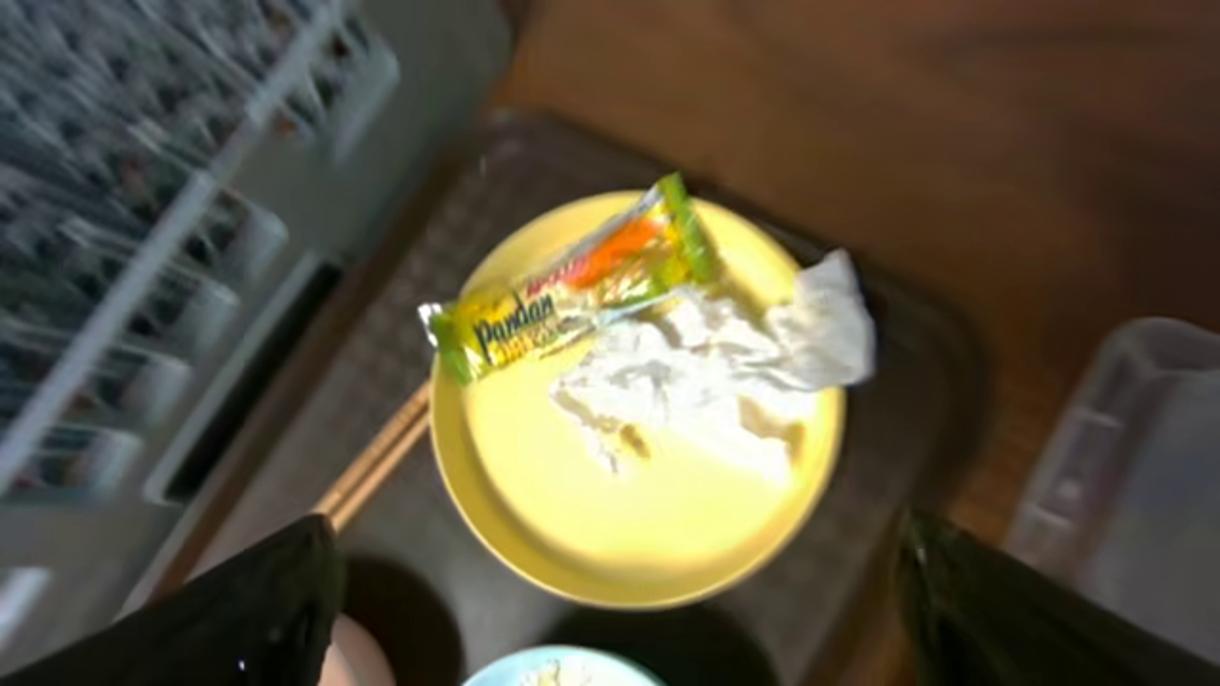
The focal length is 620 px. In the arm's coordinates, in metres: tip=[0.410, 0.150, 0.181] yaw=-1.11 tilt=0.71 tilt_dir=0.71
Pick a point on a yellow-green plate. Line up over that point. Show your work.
Yellow-green plate: pixel (656, 515)
Spot straight below the gripper: (691, 527)
Gap right in the picture ~ -0.016 m
Gap up in the picture ~ 0.004 m
Picture right, in the arm's axes = (cos(yaw), sin(yaw)) = (cos(-1.11), sin(-1.11)) = (0.445, -0.896)
Picture up, in the arm's axes = (-sin(yaw), cos(yaw)) = (0.896, 0.445)
Move = gap right * picture right + gap up * picture up = -0.016 * (0.445, -0.896) + 0.004 * (0.896, 0.445) = (-0.004, 0.016) m
Goal = tip + move = (0.410, 0.150) + (-0.004, 0.016) = (0.406, 0.166) m
Length of the move = sqrt((-0.004)**2 + 0.016**2) = 0.016 m
Lined up to begin with (within 0.02 m)? 0.016 < 0.02, so yes
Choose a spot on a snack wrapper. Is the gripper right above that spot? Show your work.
Snack wrapper: pixel (569, 286)
Spot straight below the gripper: (691, 527)
Gap right in the picture ~ -0.054 m
Gap up in the picture ~ 0.108 m
Picture right, in the arm's axes = (cos(yaw), sin(yaw)) = (cos(-1.11), sin(-1.11)) = (0.445, -0.896)
Picture up, in the arm's axes = (-sin(yaw), cos(yaw)) = (0.896, 0.445)
Move = gap right * picture right + gap up * picture up = -0.054 * (0.445, -0.896) + 0.108 * (0.896, 0.445) = (0.073, 0.096) m
Goal = tip + move = (0.410, 0.150) + (0.073, 0.096) = (0.483, 0.246) m
Length of the move = sqrt(0.073**2 + 0.096**2) = 0.121 m
Lined up (within 0.02 m)? 0.121 >= 0.02, so no
